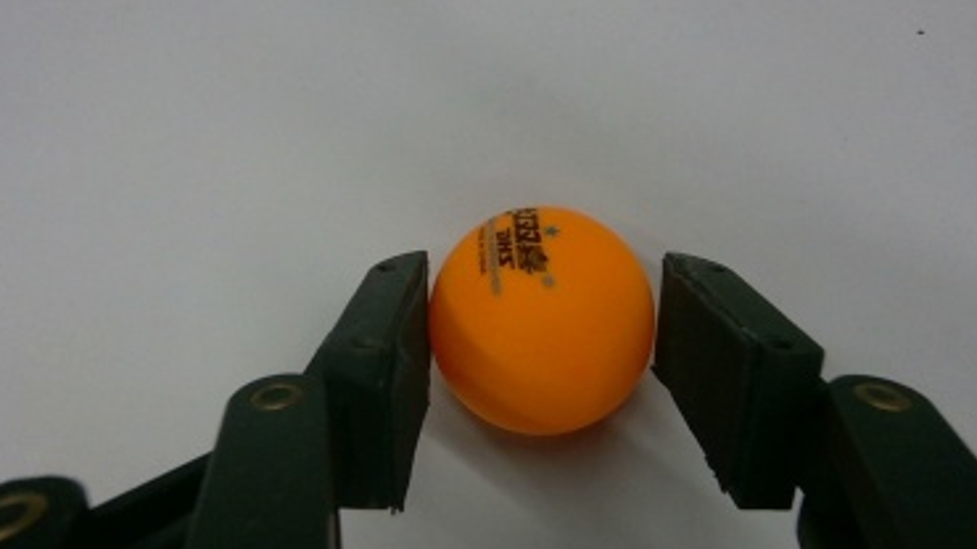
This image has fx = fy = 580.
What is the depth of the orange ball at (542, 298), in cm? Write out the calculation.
Physical size ≈ 3.5 cm
Opposite edges: (542, 207), (542, 434)
Size in pixels = 434 - 207 = 227 px
Distance from the camera = focal length * physical size / size in pixels = 580 * 3.5 / 227 = 8.9 cm
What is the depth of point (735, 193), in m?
0.133
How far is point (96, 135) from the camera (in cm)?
13.5
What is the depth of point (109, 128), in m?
0.136
